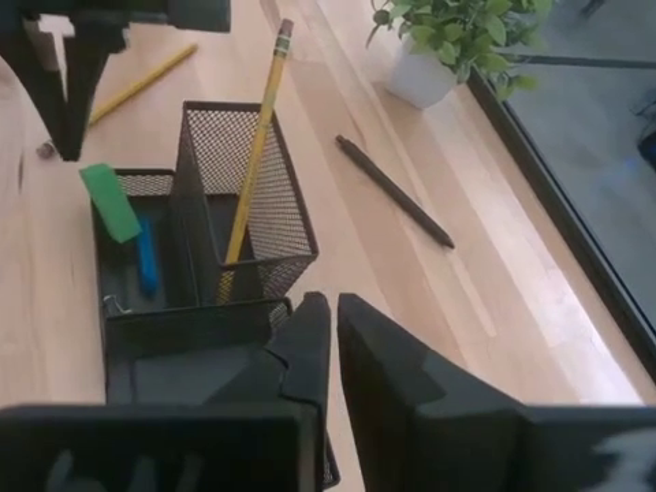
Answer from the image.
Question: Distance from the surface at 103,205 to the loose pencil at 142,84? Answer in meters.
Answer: 0.15 meters.

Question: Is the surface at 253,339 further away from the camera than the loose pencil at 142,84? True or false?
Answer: False.

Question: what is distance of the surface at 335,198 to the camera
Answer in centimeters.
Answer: 38 centimeters.

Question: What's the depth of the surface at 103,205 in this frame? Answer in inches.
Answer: 10 inches.

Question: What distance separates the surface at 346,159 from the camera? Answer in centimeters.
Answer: 41 centimeters.

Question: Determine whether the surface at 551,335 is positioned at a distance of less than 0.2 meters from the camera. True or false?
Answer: False.

